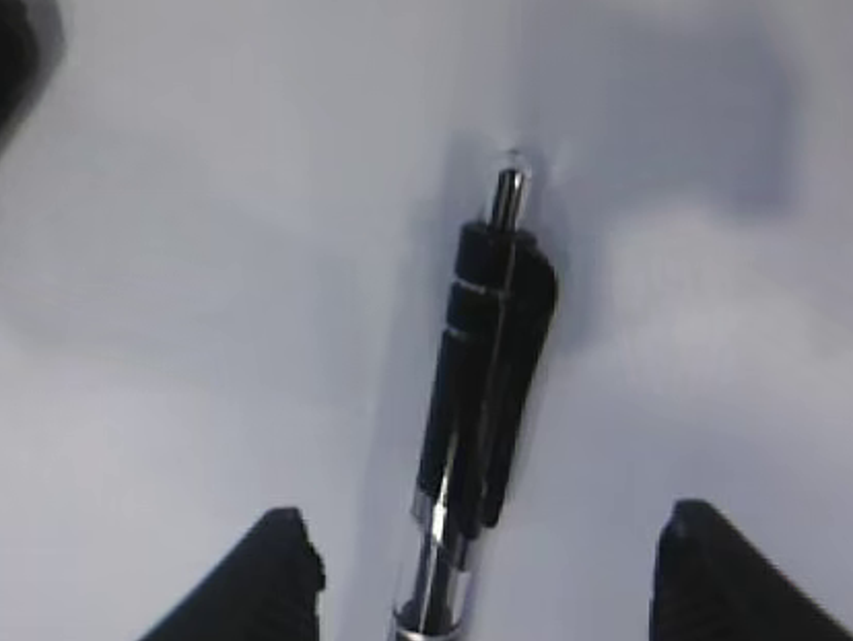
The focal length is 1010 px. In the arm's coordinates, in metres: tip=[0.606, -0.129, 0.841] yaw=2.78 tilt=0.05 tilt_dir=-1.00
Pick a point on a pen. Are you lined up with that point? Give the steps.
Pen: at (503, 293)
Where the gripper would land: (481, 404)
Offset right in the picture ≈ 0.003 m
Offset up in the picture ≈ 0.016 m
Picture right, in the arm's axes = (cos(yaw), sin(yaw)) = (cos(2.78), sin(2.78)) = (-0.935, 0.354)
Picture up, in the arm's axes = (-sin(yaw), cos(yaw)) = (-0.354, -0.935)
Move = offset right × picture right + offset up × picture up = 0.003 × (-0.935, 0.354) + 0.016 × (-0.354, -0.935) = (-0.008, -0.014) m
Target = tip + move = (0.606, -0.129) + (-0.008, -0.014) = (0.598, -0.143) m
Length of the move = √((-0.008)² + (-0.014)²) = 0.016 m
Lined up (within 0.02 m)? 0.016 < 0.02, so yes
